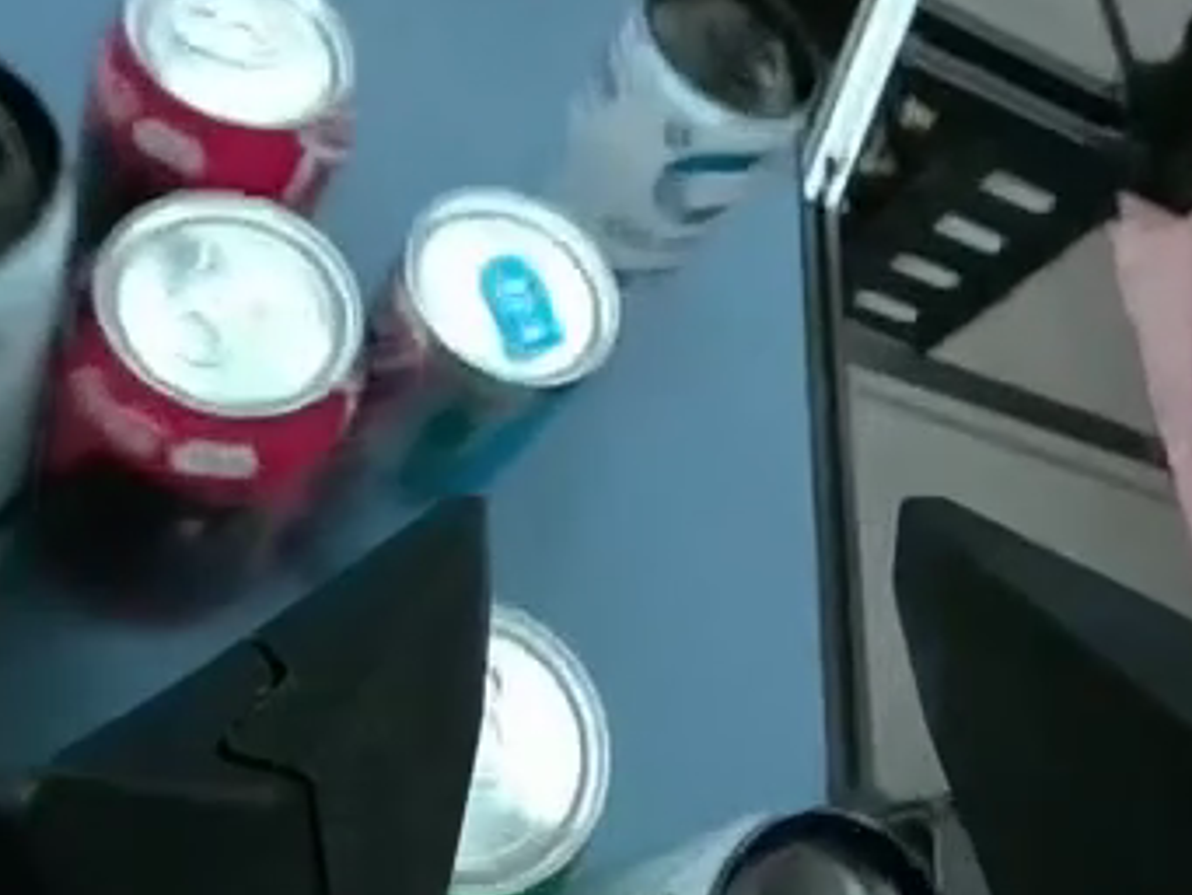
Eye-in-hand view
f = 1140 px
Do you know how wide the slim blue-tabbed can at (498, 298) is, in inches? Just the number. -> 1.9
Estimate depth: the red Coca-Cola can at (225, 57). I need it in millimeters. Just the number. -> 273
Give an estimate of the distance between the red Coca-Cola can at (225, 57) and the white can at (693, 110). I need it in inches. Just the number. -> 4.7
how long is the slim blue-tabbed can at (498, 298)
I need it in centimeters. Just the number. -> 8.3
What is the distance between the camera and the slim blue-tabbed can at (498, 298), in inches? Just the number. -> 10.4
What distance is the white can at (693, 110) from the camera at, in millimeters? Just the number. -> 298
